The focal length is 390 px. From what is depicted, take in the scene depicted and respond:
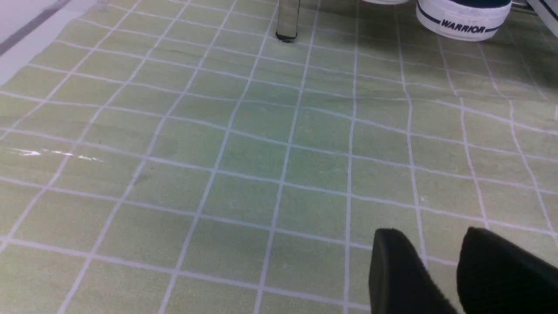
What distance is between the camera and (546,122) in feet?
1.184

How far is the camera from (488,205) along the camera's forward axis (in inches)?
11.17

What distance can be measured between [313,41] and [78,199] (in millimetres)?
278

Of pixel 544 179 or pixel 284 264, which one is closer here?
pixel 284 264

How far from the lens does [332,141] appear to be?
0.312 metres

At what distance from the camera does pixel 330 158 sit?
0.298 meters

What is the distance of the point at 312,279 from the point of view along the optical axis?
0.228 meters

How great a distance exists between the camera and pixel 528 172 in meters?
0.312

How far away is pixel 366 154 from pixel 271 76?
0.120 m

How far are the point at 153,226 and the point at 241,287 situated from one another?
6.7 centimetres

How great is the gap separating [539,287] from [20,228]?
25.1cm

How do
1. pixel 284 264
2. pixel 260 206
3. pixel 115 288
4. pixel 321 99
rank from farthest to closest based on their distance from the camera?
pixel 321 99 → pixel 260 206 → pixel 284 264 → pixel 115 288

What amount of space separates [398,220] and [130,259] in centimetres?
17.0

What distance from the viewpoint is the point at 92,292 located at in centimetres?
20.8

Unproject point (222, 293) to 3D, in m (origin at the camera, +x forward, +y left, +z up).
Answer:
(0.216, 0.032, -0.072)

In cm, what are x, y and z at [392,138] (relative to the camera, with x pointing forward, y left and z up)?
(32.2, -9.1, 1.9)

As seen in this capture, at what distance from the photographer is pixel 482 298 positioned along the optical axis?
0.338 ft

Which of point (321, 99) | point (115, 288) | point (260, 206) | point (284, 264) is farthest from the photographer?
point (321, 99)

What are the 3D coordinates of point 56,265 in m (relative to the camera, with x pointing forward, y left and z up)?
(0.216, 0.122, -0.056)

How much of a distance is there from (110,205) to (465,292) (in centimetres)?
20.8

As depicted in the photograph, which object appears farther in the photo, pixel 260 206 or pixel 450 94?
pixel 450 94

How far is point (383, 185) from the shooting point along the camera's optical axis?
0.286m
